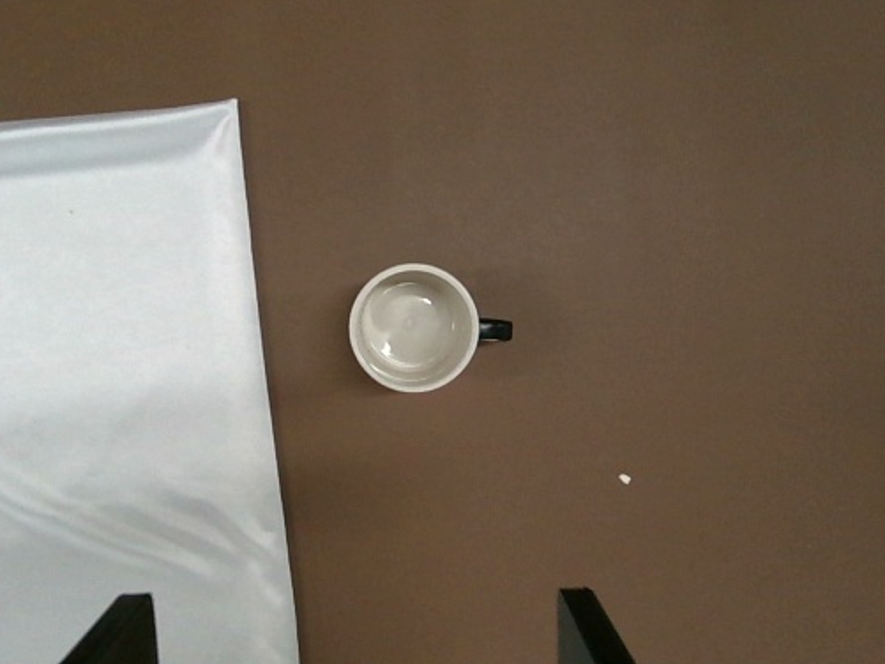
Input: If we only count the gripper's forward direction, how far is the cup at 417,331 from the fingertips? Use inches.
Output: 16.9 inches
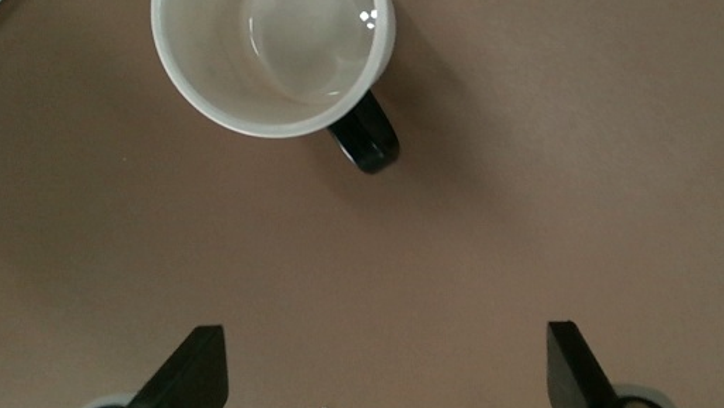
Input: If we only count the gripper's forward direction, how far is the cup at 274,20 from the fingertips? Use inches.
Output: 6.1 inches
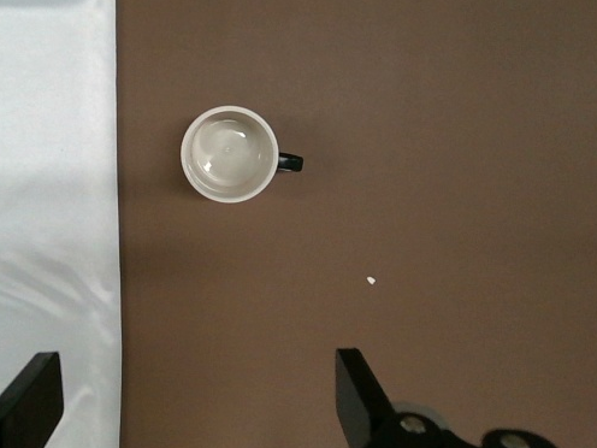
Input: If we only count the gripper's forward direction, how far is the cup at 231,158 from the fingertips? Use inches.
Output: 15.2 inches
